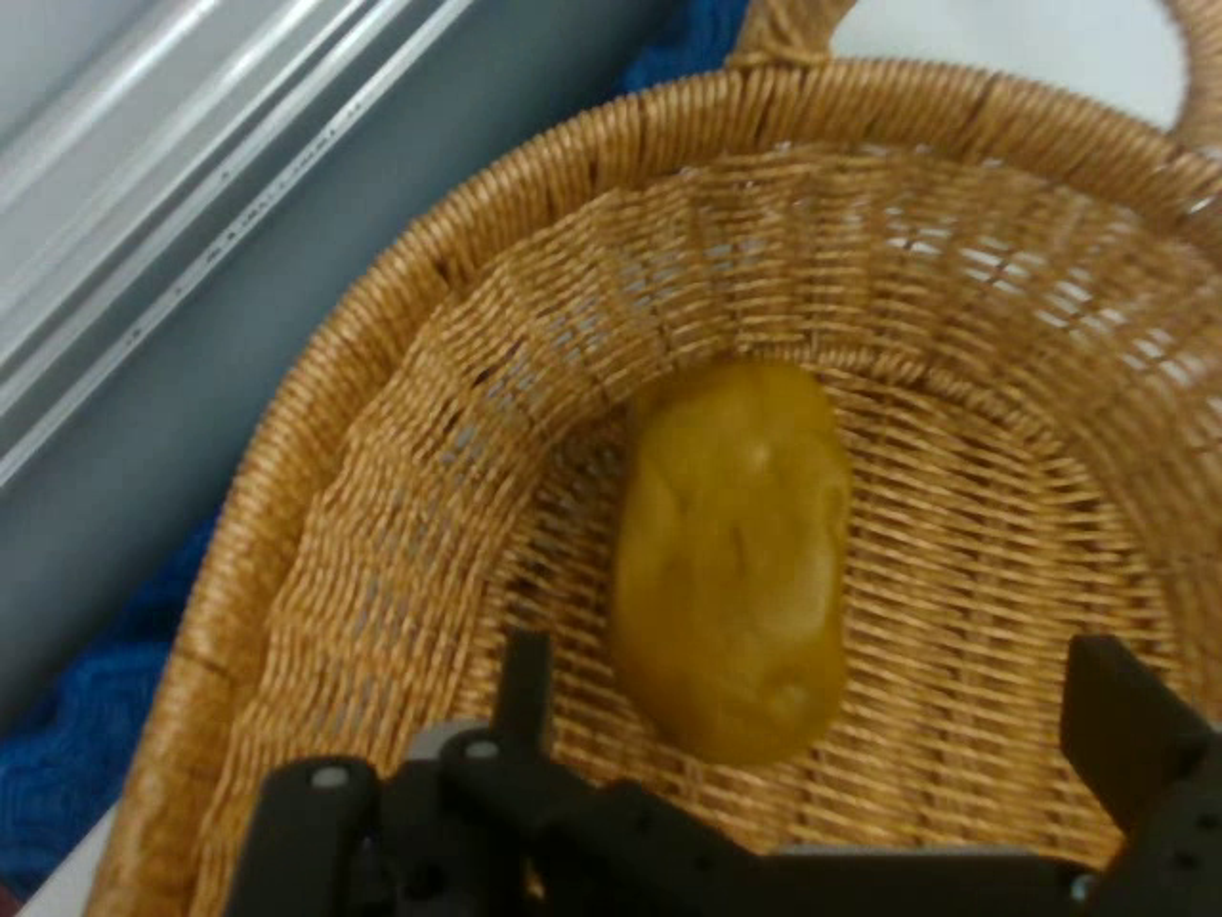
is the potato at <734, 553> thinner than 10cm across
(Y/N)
Y
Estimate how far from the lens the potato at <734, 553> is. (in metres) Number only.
0.244
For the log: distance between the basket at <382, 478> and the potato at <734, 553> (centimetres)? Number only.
8.4
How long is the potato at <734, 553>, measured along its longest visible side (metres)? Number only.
0.089
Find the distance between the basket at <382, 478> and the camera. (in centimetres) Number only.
26.8
